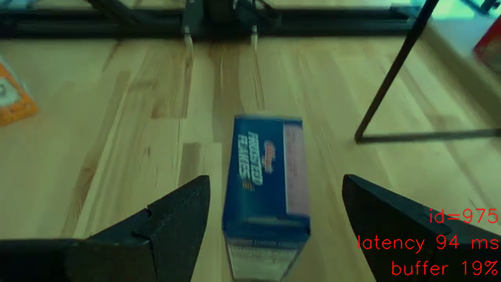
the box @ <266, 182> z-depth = 12 centimetres.
